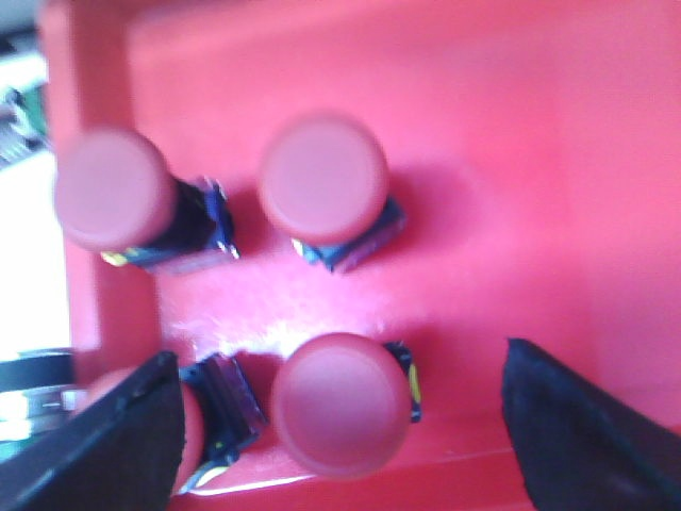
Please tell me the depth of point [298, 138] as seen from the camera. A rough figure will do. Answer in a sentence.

Point [298, 138] lies at roughly 151 millimeters from the camera.

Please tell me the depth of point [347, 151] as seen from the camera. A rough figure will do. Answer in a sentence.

Point [347, 151] lies at roughly 148 millimeters from the camera.

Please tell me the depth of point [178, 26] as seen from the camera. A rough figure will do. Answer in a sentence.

Point [178, 26] lies at roughly 250 millimeters from the camera.

